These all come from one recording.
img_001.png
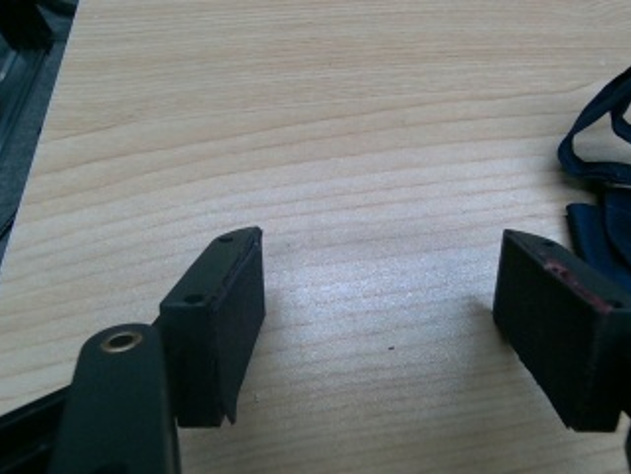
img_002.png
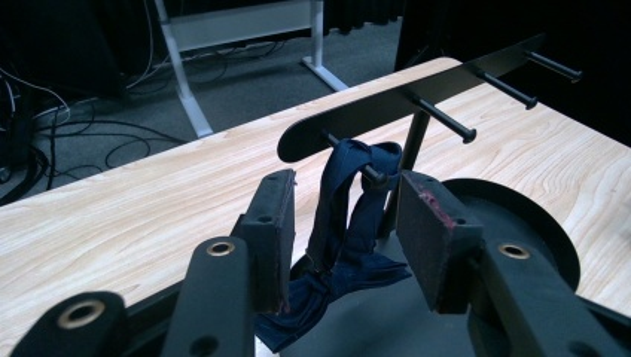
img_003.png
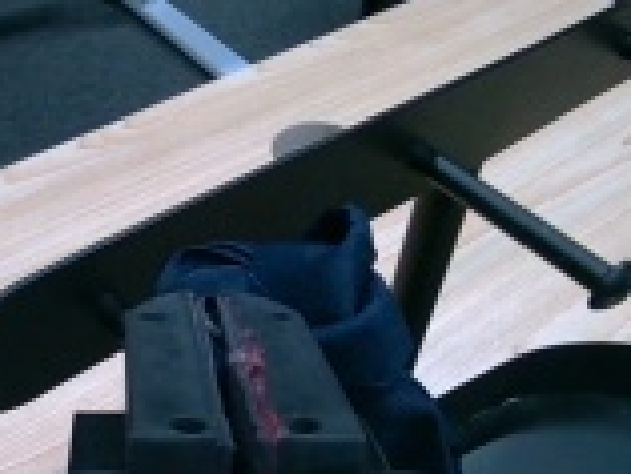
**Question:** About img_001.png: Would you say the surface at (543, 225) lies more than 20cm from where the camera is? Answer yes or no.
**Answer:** No

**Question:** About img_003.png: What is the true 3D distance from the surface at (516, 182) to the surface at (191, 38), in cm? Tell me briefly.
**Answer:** Close to 130.8cm.

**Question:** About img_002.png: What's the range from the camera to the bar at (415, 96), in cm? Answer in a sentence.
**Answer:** The bar at (415, 96) sits about 18.5cm away.

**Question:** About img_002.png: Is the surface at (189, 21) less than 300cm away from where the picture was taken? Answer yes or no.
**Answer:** Yes

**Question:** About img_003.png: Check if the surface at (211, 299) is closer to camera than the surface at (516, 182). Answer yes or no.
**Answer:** Yes

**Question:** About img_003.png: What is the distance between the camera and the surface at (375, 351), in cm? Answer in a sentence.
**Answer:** The surface at (375, 351) sits about 12.6cm away.

